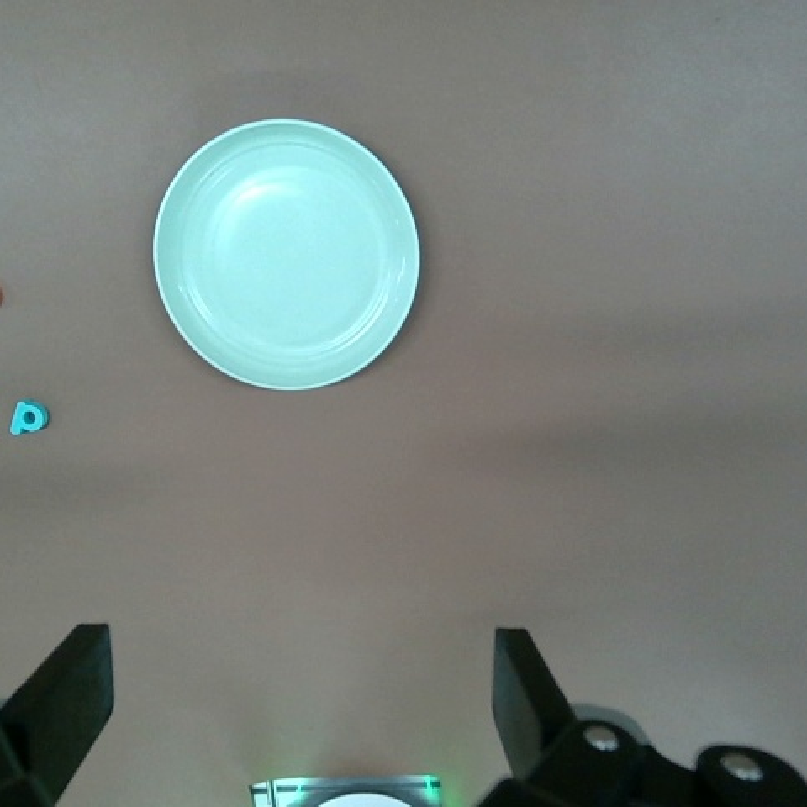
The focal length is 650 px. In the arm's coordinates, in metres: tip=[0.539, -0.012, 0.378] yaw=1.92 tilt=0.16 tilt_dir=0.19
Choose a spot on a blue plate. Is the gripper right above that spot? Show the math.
Blue plate: pixel (286, 239)
Where the gripper would land: (345, 354)
Gap right in the picture ≈ -0.044 m
Gap up in the picture ≈ 0.089 m
Picture right, in the arm's axes = (cos(yaw), sin(yaw)) = (cos(1.92), sin(1.92)) = (-0.342, 0.940)
Picture up, in the arm's axes = (-sin(yaw), cos(yaw)) = (-0.940, -0.342)
Move = gap right × picture right + gap up × picture up = -0.044 × (-0.342, 0.940) + 0.089 × (-0.940, -0.342) = (-0.069, -0.072) m
New position = tip + move = (0.539, -0.012) + (-0.069, -0.072) = (0.470, -0.084) m
Distance to move = √((-0.069)² + (-0.072)²) = 0.100 m
Lined up (within 0.02 m)? 0.100 ≥ 0.02, so no
